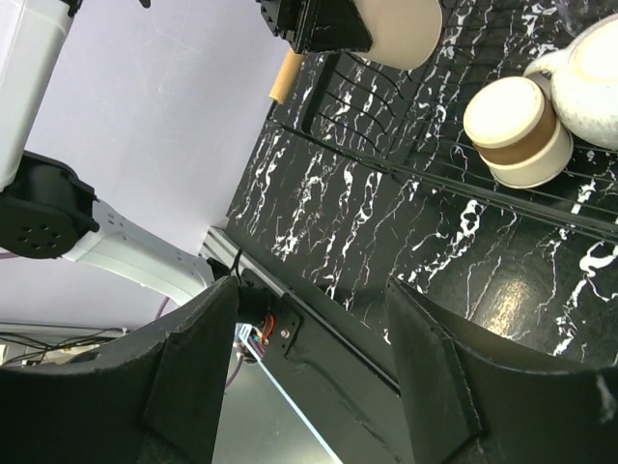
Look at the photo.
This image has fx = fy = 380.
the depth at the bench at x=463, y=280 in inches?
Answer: 16.7 inches.
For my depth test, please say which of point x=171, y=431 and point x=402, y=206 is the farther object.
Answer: Point x=402, y=206.
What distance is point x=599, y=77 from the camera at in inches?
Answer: 10.8 inches.
